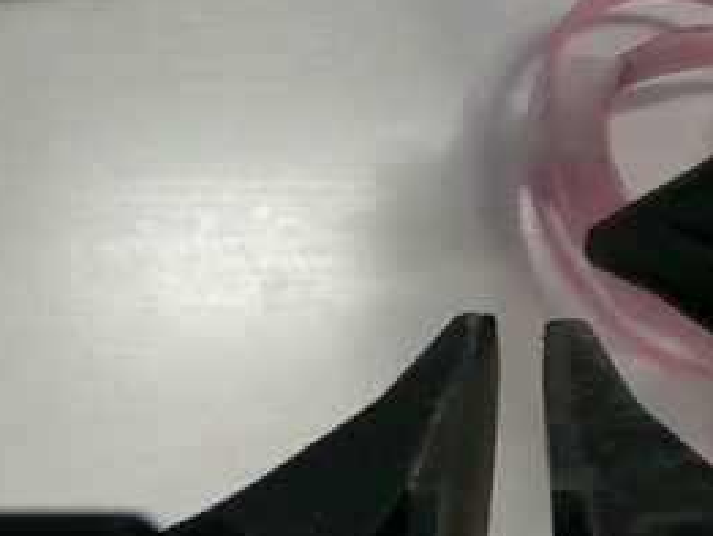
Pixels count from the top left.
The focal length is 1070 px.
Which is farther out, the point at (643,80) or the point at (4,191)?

The point at (643,80)

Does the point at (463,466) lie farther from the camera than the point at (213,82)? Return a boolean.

False

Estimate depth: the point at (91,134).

Around 37.1 cm

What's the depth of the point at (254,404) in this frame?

Around 37.0 cm

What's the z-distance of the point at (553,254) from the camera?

Around 42.2 cm

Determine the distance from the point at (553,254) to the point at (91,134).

Around 17.7 cm

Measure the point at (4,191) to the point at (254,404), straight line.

Around 10.4 cm

